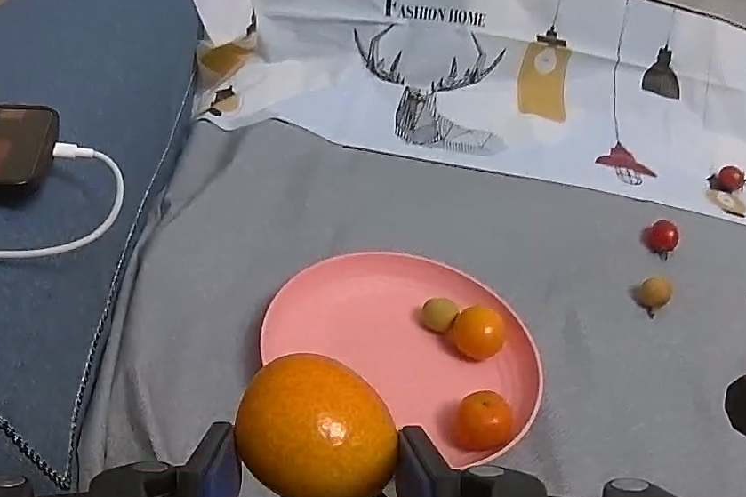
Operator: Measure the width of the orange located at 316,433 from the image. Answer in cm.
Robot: 4
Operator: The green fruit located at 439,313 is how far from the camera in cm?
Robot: 49
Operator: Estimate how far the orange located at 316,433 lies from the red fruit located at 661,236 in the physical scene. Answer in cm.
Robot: 58
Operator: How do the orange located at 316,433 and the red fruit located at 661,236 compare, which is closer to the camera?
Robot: orange
